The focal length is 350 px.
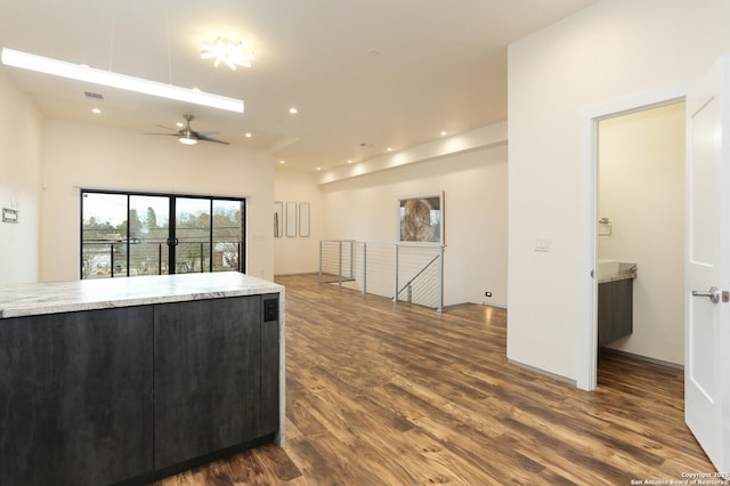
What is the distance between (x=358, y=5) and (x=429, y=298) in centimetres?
601

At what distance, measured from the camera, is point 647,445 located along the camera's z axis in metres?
2.10

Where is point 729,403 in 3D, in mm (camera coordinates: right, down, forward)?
(1860, 818, 1795)

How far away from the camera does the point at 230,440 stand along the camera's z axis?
199 cm

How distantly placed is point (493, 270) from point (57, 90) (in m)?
7.08

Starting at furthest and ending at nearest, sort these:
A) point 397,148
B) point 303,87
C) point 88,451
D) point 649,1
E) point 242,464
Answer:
point 397,148
point 303,87
point 649,1
point 242,464
point 88,451

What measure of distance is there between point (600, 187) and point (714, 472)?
285cm

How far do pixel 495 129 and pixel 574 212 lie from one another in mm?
3439

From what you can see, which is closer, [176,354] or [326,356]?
[176,354]

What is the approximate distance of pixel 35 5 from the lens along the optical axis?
9.37 feet

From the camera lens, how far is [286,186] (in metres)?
10.6

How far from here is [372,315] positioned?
18.2 feet

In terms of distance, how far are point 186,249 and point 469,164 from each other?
606cm

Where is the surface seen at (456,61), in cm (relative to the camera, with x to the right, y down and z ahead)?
(99, -197, 381)

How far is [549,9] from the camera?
2887mm

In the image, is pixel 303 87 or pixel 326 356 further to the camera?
pixel 303 87

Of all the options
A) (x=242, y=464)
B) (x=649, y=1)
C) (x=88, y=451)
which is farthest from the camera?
(x=649, y=1)

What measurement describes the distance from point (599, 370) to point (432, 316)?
8.07ft

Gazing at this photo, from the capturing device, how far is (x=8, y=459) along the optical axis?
147 centimetres

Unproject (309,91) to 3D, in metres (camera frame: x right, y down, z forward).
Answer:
(-0.73, -2.00, 4.66)

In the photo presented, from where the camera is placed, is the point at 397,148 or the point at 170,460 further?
the point at 397,148

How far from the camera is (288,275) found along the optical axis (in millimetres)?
10594

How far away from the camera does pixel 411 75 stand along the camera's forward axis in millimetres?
4184
